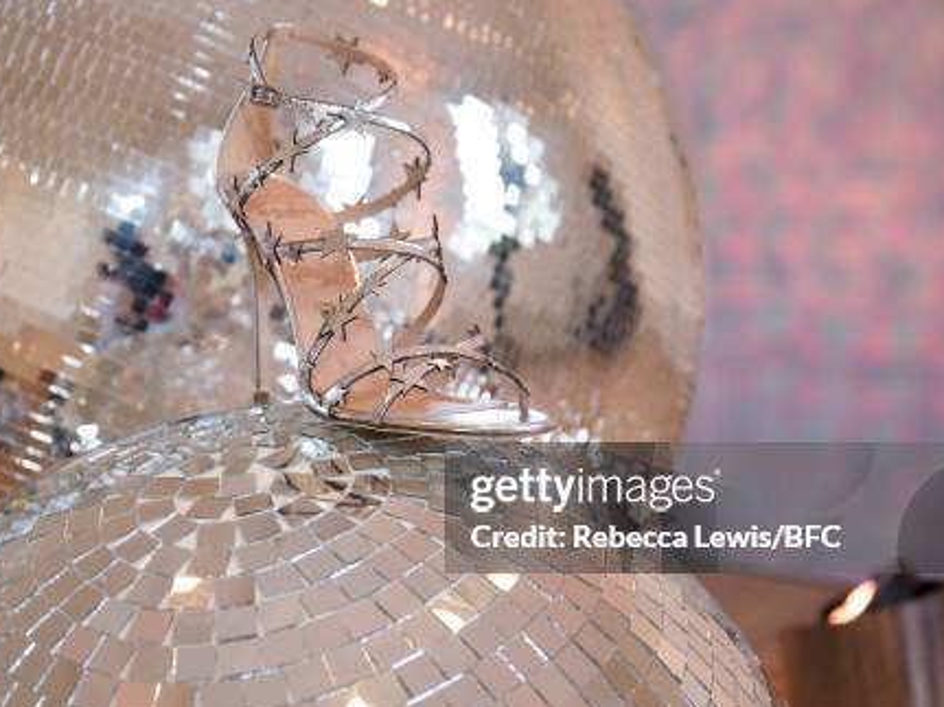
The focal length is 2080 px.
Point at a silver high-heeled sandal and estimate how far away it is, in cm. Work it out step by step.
Pixel: (336, 257)
Edges: (252, 42), (428, 432)
Apparent span = √((428 − 252)² + (432 − 42)²) = 428 px
Real span ≈ 23.0 cm
Depth = focal length × real span / apparent span = 2080 × 23.0 / 428 = 111.8 cm
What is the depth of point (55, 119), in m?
1.350
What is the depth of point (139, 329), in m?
1.342
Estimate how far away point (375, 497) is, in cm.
97.1
